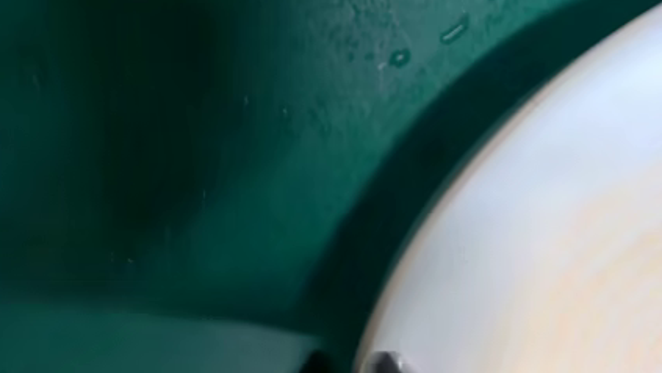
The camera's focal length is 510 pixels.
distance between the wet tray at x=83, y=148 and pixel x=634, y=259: 0.111 m.
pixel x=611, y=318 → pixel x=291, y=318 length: 0.070 m.
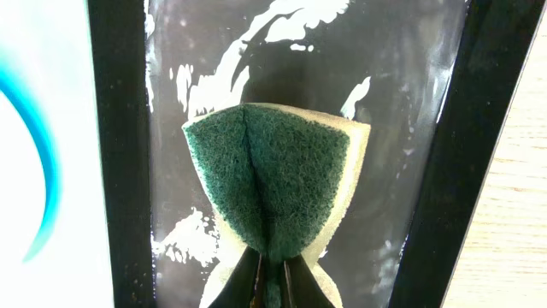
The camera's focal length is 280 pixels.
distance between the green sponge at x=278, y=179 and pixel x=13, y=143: 0.189 m.
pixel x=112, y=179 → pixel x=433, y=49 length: 0.187 m.
